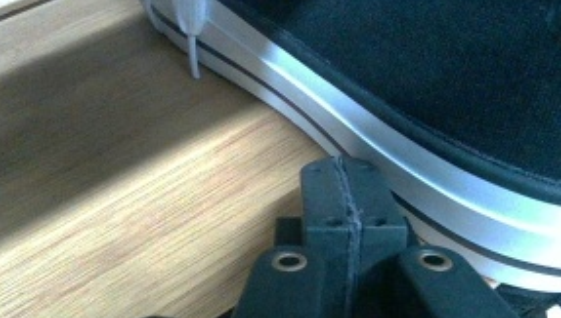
(1) Going by depth from the camera, is the spot at pixel [112, 108] the nearer one relative to the spot at pixel [501, 170]? Answer in JSON.
Solution: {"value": false}
(2) The spot at pixel [542, 114] is how far from the camera (cm)? Answer in JSON.
Solution: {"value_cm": 8.5}
(3) Compute the depth of the spot at pixel [376, 287] in camera coordinates. Give it in cm. Answer in JSON.
Solution: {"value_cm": 7.8}
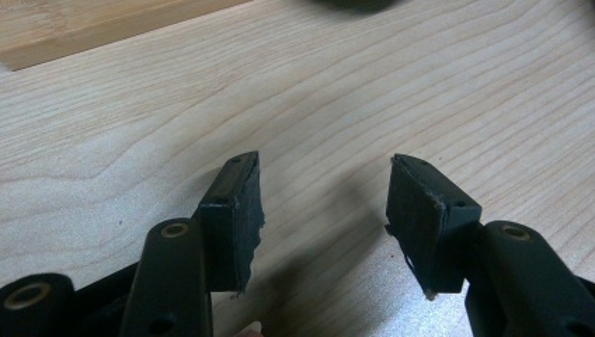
(4) Going by depth from the camera, is the spot at pixel [286, 164] the nearer one relative to the spot at pixel [470, 65]? Answer in JSON.
Solution: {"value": true}
(5) The spot at pixel [449, 152] is how far from the camera (cm)? Answer in JSON.
Solution: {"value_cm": 12.4}
(6) Compute the depth of the spot at pixel [228, 76] in camera coordinates. Give it in cm. Answer in JSON.
Solution: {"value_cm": 12.8}
